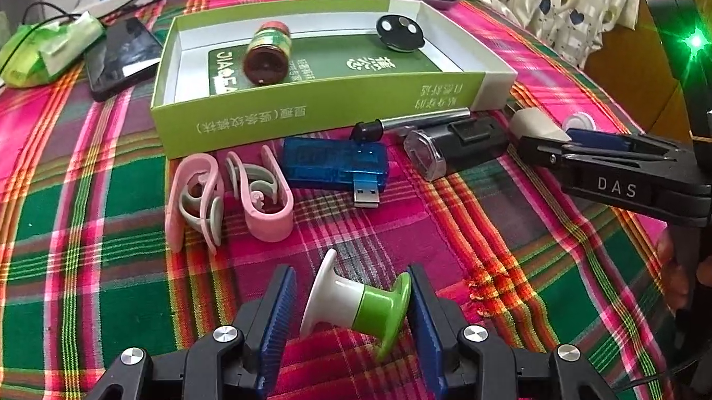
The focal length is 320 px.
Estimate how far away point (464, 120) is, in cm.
17.7
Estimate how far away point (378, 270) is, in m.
0.135
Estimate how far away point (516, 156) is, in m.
0.197
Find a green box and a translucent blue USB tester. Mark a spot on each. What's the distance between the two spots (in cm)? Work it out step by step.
Green box: pixel (204, 104), depth ≈ 14.2 cm
Translucent blue USB tester: pixel (311, 163), depth ≈ 15.2 cm
Difference in the image plane ≈ 6.0 cm
Depth difference = 15.2 - 14.2 = 1.0 cm
Total distance = sqrt(difference in the image plane^2 + depth difference^2) = sqrt(6.0^2 + 1.0^2) = 6.1 cm
